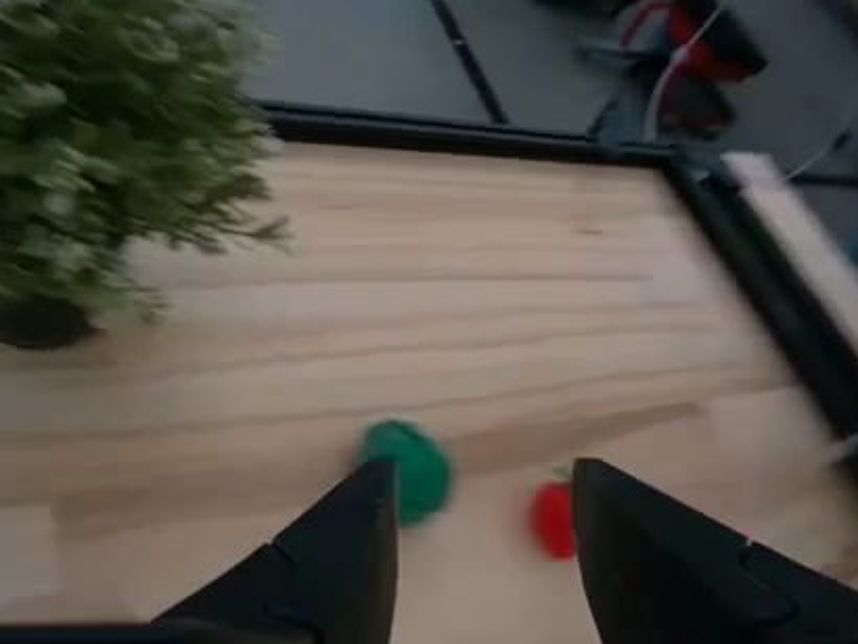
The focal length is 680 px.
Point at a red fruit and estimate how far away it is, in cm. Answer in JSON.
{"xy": [551, 509], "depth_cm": 37.4}
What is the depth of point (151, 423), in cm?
33.8
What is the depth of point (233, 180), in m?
0.264
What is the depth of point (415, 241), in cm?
47.7
